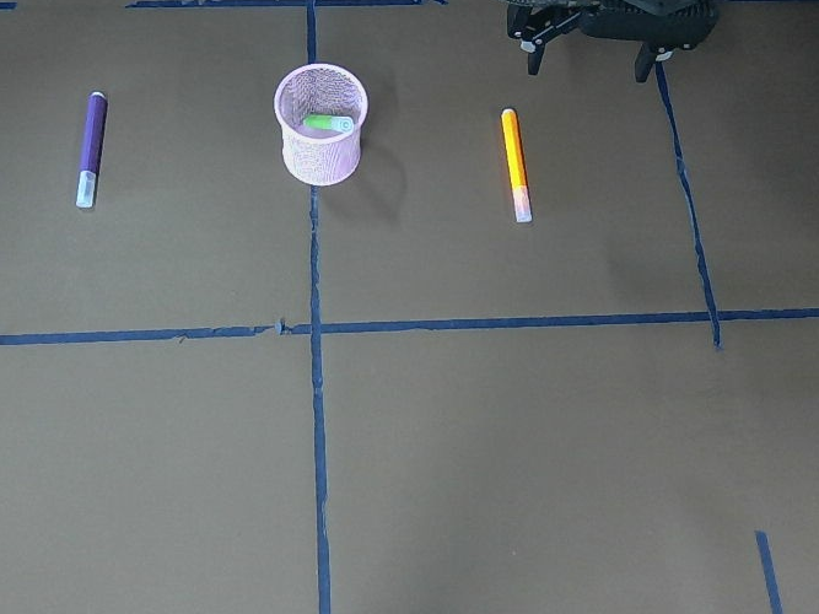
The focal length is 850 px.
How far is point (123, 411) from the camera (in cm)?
79.2
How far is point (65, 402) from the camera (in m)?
0.796
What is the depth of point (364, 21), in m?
0.988
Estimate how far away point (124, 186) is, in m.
0.890
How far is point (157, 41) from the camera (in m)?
0.965
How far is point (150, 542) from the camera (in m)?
0.750
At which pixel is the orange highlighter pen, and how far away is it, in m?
(518, 171), 0.914 m
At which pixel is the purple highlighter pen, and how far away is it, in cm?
(96, 109), 91.7 cm
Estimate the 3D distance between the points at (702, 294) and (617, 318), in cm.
10.0
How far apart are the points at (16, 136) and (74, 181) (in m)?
0.088
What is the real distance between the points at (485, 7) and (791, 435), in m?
0.567
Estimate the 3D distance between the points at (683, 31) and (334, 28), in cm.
51.1
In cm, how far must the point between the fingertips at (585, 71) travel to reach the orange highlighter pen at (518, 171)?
20.2
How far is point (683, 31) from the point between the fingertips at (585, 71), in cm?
18.2
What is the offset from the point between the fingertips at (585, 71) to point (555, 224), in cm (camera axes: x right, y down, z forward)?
0.9, 13.0, 16.2
